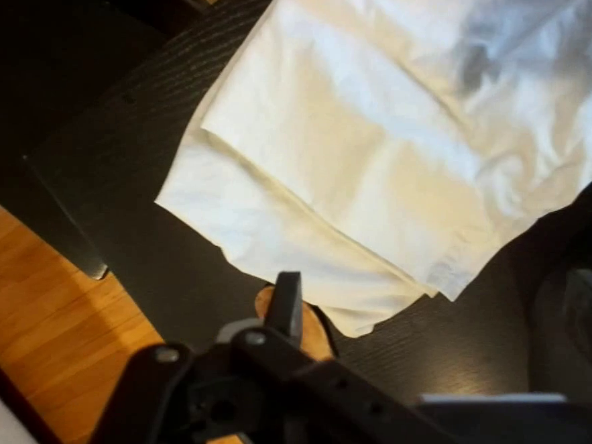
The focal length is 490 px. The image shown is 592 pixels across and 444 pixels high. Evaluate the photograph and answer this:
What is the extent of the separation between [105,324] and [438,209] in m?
1.392

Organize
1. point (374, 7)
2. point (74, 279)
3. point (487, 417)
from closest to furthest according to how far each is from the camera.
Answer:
point (487, 417) → point (374, 7) → point (74, 279)

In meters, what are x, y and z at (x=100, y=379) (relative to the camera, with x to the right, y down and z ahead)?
(-0.616, 0.502, 1.620)

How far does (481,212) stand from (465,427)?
282 mm

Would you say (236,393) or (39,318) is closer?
(236,393)

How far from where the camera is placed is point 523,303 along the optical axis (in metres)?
0.380

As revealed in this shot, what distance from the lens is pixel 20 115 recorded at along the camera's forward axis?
824 millimetres

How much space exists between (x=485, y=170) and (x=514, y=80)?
6.1 centimetres

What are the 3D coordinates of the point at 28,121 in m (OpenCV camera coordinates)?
(-0.419, -0.158, 0.824)

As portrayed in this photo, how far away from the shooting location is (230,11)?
0.371 m

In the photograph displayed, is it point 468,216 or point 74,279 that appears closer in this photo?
point 468,216

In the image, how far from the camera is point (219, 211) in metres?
0.400

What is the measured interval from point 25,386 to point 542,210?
1833 mm

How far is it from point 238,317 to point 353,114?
0.219 metres

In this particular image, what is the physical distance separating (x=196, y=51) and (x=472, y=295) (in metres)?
0.292

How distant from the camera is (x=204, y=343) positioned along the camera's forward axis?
0.480 metres

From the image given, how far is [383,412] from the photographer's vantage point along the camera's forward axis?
3.28 inches

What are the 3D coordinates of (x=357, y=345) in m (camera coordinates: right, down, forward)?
(0.055, 0.110, 0.435)

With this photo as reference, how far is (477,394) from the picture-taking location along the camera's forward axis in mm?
419

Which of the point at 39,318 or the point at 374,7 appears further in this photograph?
the point at 39,318

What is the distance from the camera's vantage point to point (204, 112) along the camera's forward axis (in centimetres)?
37.7

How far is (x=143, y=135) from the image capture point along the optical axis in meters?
0.425

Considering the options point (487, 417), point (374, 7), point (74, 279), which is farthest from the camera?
point (74, 279)
